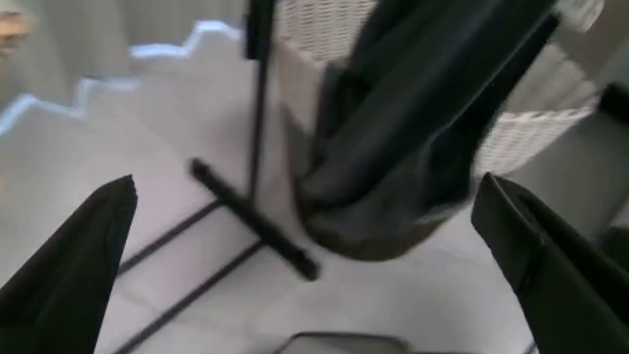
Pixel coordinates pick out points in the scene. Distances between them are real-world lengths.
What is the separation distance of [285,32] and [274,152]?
1.074 ft

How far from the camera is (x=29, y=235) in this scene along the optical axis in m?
0.861

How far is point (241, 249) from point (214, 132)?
13.52 inches

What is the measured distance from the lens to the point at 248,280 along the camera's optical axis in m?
0.891

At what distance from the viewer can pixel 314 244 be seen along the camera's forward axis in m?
0.976

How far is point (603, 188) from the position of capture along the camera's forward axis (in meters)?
1.272

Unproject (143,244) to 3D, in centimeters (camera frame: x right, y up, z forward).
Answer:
(-35.5, -14.1, 89.4)

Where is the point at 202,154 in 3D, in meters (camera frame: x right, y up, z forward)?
(-0.274, 0.054, 1.076)

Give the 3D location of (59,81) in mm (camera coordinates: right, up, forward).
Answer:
(-611, 230, 1030)

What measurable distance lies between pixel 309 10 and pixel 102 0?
0.527 meters

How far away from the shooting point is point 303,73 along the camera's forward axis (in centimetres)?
71.1

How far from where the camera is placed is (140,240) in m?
0.901

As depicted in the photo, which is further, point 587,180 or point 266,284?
point 587,180

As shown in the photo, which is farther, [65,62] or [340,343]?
[65,62]

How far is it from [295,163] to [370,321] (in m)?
0.348

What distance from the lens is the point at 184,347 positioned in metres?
0.784

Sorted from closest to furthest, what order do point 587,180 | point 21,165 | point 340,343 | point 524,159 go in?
point 340,343 → point 524,159 → point 21,165 → point 587,180

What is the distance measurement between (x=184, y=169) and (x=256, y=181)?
0.261 meters

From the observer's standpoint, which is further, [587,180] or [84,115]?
[587,180]

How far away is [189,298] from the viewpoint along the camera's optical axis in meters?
0.842

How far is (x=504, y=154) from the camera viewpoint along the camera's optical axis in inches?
29.90

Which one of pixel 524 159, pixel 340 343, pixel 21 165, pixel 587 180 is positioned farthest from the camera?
pixel 587 180

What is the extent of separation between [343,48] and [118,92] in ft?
2.011
